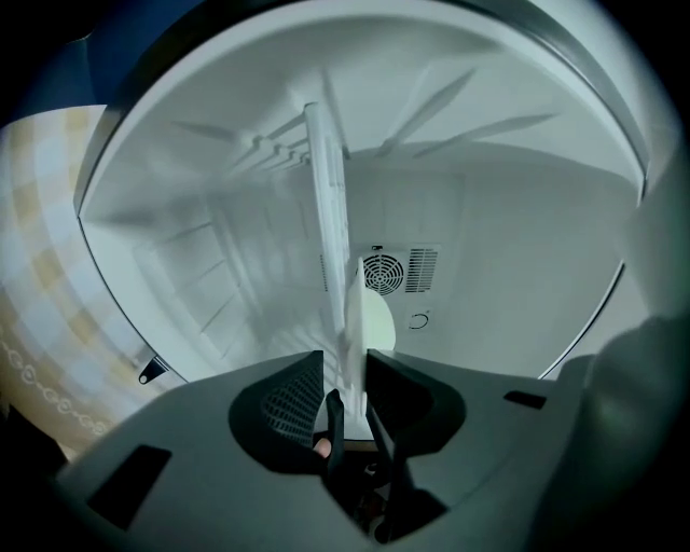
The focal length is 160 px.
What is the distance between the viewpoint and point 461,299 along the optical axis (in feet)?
0.870

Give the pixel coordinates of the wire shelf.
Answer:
(325, 205)

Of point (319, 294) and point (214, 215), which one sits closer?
point (214, 215)

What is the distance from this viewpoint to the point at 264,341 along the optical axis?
33.4cm

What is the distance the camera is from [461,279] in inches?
9.94

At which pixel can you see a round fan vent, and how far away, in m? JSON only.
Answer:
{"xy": [378, 272], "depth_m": 0.261}

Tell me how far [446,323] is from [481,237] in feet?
0.608

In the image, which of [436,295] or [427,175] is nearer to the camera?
[427,175]

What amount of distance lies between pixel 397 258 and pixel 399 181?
0.114 metres

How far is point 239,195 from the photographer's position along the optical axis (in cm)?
21.7

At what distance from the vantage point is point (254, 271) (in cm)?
28.6

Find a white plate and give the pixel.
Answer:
(362, 319)

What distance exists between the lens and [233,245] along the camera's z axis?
0.826 ft

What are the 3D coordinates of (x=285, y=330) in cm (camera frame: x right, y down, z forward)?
(-14.5, 13.7, 36.7)

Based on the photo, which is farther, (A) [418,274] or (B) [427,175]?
(A) [418,274]

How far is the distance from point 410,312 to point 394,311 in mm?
34

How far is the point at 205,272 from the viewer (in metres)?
0.206

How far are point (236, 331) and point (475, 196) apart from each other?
1.482 ft

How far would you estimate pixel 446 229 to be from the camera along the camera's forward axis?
224 millimetres

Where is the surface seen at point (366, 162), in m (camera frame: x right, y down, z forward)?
(0.027, -0.145, 0.187)
